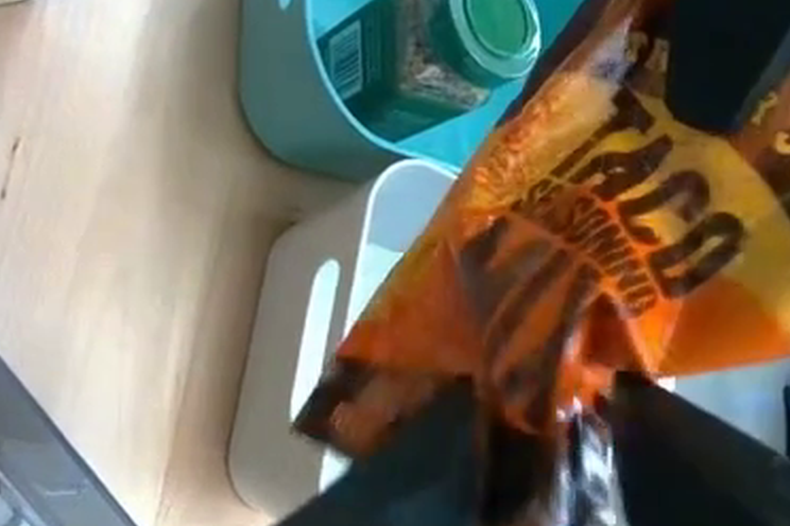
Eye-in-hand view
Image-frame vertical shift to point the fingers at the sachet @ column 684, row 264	up
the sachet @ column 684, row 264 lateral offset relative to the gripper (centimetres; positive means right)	2.3
